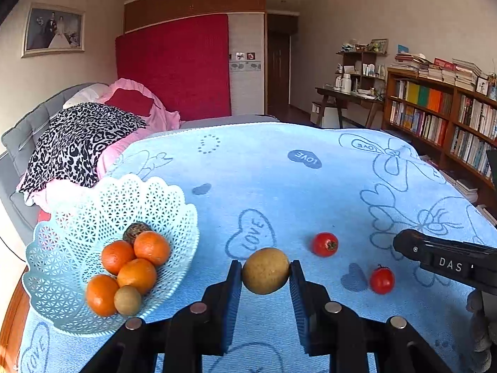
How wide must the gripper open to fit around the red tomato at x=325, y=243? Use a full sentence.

The width of the red tomato at x=325, y=243 is 28 mm.

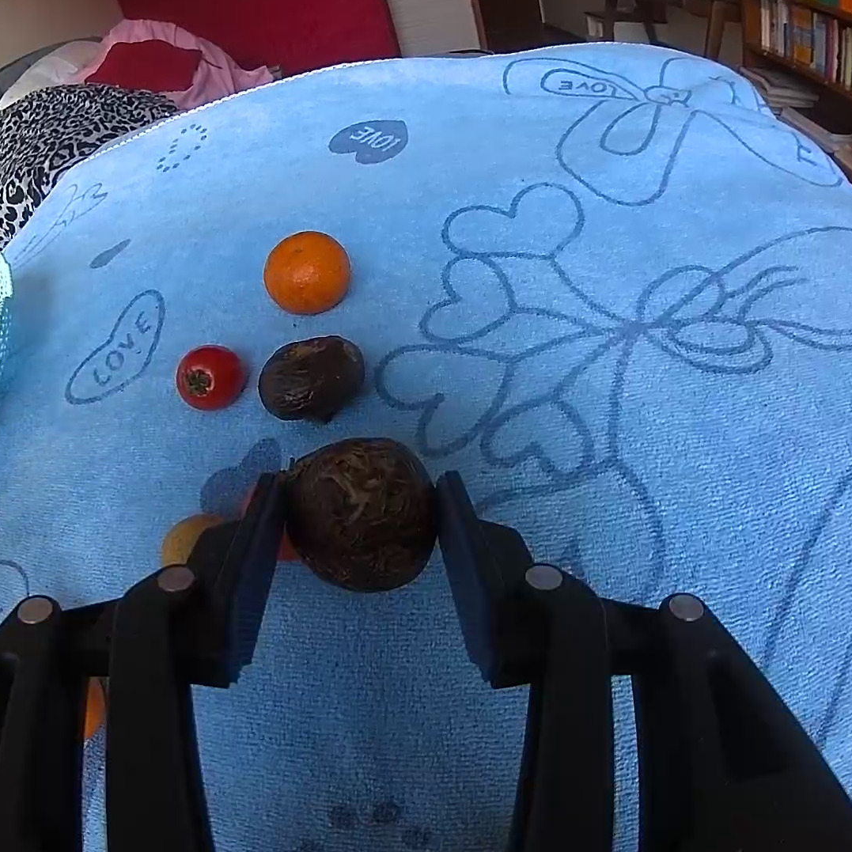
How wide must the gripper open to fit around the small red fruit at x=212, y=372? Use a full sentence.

The width of the small red fruit at x=212, y=372 is 29 mm.

